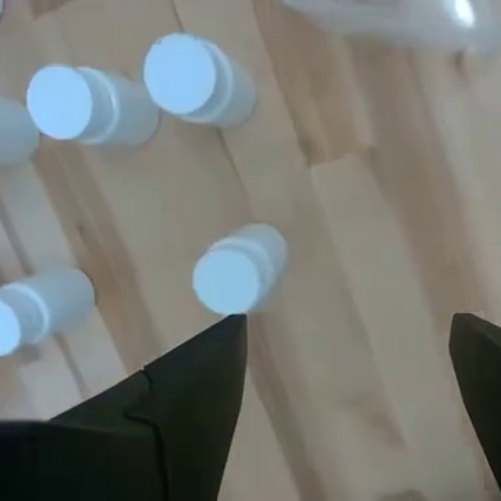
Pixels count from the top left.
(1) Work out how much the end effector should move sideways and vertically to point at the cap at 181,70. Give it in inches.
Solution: That's 2.8 inches left and 2.4 inches up.
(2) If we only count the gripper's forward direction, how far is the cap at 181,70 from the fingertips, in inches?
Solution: Approximately 5.1 inches.
